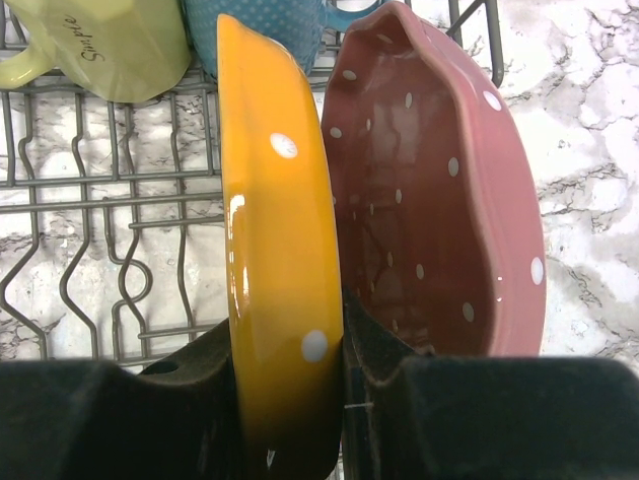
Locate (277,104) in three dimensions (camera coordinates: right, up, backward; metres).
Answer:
(-0.010, 0.032, -0.094)

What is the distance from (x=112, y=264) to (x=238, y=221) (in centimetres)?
20.9

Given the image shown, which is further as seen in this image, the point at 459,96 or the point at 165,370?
the point at 459,96

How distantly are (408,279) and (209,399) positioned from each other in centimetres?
11.6

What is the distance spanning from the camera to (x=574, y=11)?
327 mm

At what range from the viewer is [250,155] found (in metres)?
0.085

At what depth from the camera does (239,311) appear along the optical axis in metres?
0.079

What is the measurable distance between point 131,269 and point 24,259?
62 millimetres

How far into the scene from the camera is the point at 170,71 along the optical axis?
0.239m

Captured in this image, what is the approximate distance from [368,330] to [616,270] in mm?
324

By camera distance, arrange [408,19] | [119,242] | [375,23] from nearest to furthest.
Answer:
[408,19], [375,23], [119,242]

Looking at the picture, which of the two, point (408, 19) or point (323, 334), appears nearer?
point (323, 334)

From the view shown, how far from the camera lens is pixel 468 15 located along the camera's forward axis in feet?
0.732

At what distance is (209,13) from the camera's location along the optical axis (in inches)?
7.88

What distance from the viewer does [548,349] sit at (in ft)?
1.010

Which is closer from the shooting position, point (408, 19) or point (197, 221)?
point (408, 19)

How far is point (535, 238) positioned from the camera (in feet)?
0.309

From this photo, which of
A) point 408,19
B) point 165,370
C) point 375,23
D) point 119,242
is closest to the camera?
point 165,370

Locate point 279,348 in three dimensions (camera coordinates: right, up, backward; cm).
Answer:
(-0.8, -2.2, -8.2)

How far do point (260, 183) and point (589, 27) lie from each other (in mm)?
381

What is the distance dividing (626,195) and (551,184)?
7.3 centimetres

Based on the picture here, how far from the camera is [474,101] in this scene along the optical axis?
0.094 meters

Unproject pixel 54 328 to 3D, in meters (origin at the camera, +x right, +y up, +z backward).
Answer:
(-0.165, -0.055, -0.246)
